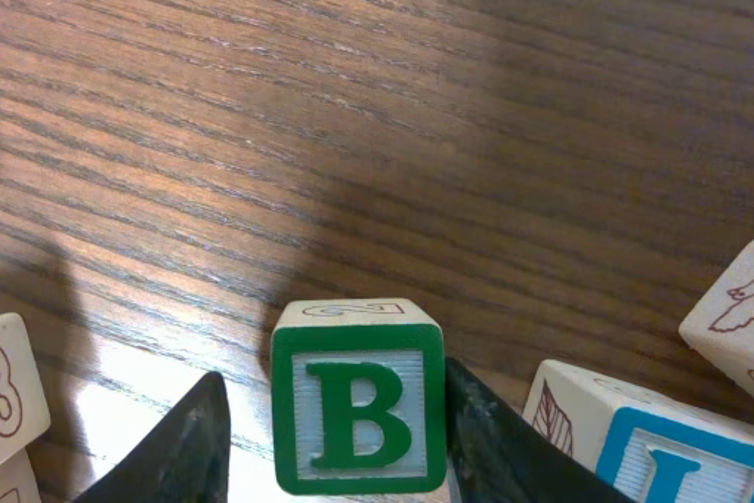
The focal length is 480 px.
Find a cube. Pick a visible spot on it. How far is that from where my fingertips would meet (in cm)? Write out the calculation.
Where the fingertips would meet: at (318, 411), depth: about 9.5 cm
Cube: at (358, 352), depth: about 8.2 cm
Ahead = object depth - fingertip depth = 8.2 - 9.5 = -1.3 cm
Right of the fingertips: about 0.7 cm
Down from the fingertips: about -1.5 cm
Distance = sqrt(ahead^2 + right^2 + down^2) = sqrt((-1.3)^2 + 0.7^2 + (-1.5)^2) = 2.1 cm
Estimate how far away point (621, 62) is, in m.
0.111
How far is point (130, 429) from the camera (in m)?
0.115
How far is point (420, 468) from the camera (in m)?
0.082
